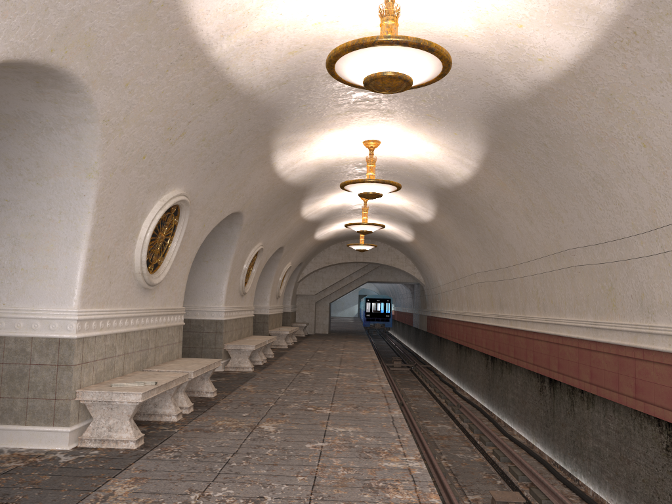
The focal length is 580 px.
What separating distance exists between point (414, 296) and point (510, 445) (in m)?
19.6

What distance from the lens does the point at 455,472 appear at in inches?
347

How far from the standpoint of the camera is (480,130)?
7667mm

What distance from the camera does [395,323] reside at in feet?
144

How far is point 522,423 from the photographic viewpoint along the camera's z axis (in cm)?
1086

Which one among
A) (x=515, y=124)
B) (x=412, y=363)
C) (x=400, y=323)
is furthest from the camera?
(x=400, y=323)

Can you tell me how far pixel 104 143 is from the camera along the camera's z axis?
4843 millimetres

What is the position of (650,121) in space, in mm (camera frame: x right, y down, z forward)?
(2671, -1106, 4939)

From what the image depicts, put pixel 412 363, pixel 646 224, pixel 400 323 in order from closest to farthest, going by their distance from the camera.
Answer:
pixel 646 224, pixel 412 363, pixel 400 323

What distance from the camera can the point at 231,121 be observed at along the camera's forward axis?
6.65m

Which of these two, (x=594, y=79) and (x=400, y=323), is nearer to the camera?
(x=594, y=79)

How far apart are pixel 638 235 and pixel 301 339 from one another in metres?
16.3

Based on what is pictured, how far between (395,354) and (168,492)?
26.3 metres

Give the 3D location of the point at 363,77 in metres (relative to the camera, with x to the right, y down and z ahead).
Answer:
(0.22, -1.38, 4.60)

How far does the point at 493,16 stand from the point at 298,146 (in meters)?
4.37

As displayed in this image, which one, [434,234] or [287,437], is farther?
[434,234]

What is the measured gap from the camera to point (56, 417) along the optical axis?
5.16 m

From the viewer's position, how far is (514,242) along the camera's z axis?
10.1 meters

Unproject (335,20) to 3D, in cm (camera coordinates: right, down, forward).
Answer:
(-1, -214, 537)

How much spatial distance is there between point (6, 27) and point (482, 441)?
9.47 m

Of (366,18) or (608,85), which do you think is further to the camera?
(366,18)

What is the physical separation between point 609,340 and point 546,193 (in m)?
2.07

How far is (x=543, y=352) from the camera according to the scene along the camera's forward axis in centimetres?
947
